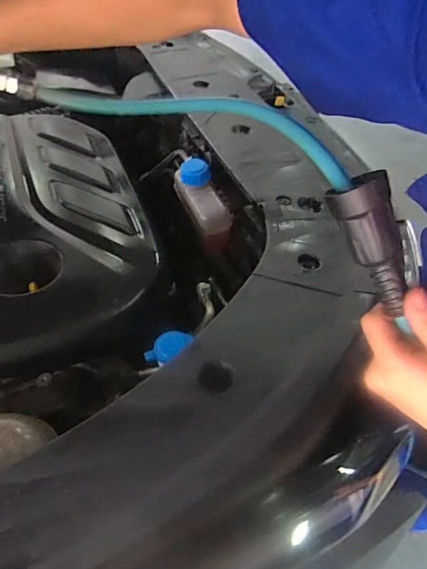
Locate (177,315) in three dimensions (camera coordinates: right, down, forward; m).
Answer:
(-0.070, 0.060, 0.783)

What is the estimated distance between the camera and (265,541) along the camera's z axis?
322mm

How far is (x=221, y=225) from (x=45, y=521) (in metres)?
0.62

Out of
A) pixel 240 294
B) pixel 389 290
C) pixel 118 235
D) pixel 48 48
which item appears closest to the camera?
pixel 389 290

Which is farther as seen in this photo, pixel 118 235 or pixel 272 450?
pixel 118 235

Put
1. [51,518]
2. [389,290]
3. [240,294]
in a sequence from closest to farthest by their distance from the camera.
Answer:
[389,290] < [51,518] < [240,294]

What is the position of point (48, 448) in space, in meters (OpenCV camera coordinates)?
(-0.152, 0.151, 0.376)

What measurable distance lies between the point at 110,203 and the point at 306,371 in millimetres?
555

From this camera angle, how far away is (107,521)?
322 mm

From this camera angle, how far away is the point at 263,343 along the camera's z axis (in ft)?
1.55

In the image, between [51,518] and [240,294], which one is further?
[240,294]

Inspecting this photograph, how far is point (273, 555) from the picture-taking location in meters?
0.32

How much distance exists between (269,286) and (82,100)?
313mm

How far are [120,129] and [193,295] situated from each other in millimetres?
664

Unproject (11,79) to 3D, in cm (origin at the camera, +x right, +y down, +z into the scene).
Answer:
(-20.9, -21.1, 42.2)

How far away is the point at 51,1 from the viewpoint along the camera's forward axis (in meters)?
0.33

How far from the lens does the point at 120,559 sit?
0.989ft

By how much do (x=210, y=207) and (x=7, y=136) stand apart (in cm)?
43.9

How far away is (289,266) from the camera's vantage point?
0.58 metres

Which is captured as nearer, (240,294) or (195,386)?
(195,386)

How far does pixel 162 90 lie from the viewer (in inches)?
41.02

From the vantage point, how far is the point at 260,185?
2.436 feet

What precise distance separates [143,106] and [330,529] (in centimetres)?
42.3
